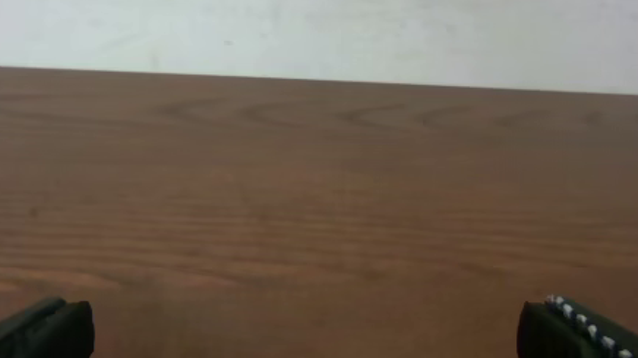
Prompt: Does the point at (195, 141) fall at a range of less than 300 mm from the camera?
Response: No.

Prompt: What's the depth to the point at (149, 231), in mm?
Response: About 351 mm.

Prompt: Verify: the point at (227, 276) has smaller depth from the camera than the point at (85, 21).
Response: Yes.

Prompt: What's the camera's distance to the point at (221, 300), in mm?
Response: About 308 mm.

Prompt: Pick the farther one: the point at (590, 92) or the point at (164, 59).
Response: The point at (590, 92).

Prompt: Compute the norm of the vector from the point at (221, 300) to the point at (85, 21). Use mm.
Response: About 391 mm.

